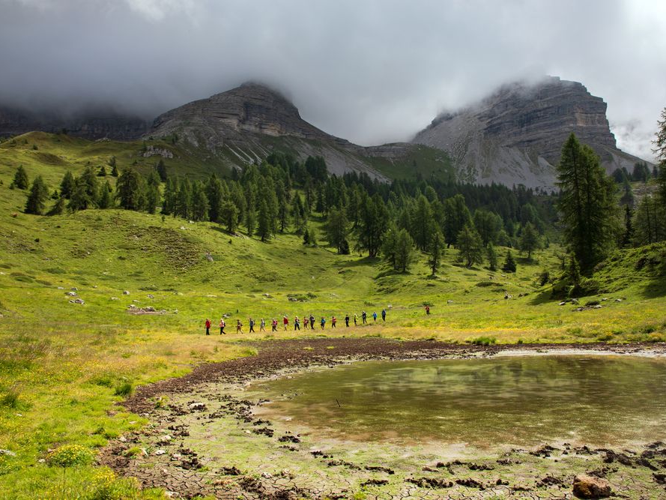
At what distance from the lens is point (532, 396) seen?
1646cm

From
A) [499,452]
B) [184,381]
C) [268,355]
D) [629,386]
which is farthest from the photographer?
[268,355]

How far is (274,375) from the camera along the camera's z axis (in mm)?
26143

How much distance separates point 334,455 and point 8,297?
5209cm

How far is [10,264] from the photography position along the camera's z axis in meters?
68.8

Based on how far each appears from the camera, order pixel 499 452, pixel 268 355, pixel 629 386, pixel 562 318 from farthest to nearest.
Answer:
pixel 562 318 > pixel 268 355 > pixel 629 386 > pixel 499 452

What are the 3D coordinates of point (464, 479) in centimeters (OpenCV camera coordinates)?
(303, 531, 902)

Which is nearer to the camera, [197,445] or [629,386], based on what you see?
[197,445]

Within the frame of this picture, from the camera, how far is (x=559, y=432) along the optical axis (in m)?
11.8

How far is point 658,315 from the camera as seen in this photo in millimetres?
34256

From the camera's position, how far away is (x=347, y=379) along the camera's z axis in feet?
75.7

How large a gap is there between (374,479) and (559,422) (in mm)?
7316

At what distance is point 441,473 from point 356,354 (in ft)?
87.2

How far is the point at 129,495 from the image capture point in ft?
26.3

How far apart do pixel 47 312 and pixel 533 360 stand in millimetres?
51557

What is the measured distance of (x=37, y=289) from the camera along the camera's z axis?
5462cm

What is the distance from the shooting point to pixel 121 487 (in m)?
8.12

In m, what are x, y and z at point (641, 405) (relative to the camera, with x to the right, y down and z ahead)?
(11.05, 5.57, 14.12)

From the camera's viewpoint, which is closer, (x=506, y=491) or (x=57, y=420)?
(x=506, y=491)

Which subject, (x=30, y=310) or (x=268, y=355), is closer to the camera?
(x=268, y=355)

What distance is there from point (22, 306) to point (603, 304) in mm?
66932

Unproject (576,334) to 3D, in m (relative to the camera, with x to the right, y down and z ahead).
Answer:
(21.78, 7.61, 35.17)

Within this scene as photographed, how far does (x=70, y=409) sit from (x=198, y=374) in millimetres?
11859
